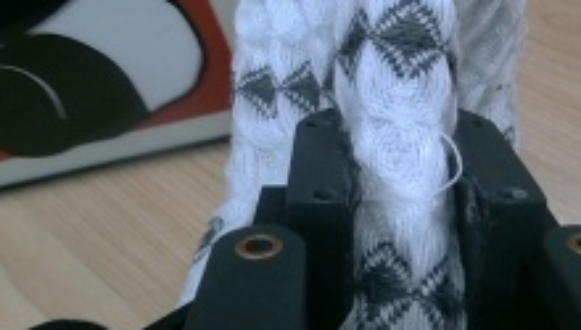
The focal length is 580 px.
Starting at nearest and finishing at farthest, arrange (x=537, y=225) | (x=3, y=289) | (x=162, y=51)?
1. (x=537, y=225)
2. (x=162, y=51)
3. (x=3, y=289)

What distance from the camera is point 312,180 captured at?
0.259 feet

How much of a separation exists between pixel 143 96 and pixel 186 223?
0.141 ft

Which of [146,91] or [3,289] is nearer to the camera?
[146,91]

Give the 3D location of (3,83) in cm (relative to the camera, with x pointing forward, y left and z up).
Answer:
(17.0, 8.1, 2.4)

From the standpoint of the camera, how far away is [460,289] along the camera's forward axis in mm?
81

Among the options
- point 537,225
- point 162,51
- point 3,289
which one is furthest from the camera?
point 3,289

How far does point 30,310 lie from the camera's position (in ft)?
0.635

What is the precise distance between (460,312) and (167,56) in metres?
0.115

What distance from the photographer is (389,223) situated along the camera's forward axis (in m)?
0.078

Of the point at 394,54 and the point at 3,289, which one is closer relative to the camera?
the point at 394,54

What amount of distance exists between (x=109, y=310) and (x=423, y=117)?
0.141 metres

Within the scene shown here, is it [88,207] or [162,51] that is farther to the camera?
[88,207]

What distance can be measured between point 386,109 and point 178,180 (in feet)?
0.419

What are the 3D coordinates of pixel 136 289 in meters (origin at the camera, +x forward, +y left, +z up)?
(0.187, 0.047, -0.038)

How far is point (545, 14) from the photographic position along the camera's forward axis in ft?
0.599

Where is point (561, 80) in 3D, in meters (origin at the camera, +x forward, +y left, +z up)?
(0.174, -0.086, 0.027)

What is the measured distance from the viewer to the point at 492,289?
76 mm

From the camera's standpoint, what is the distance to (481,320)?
78 mm

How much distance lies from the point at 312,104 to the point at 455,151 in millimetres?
27

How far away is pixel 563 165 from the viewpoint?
166mm

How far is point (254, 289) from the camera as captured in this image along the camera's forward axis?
0.211 feet

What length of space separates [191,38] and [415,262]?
0.106 metres
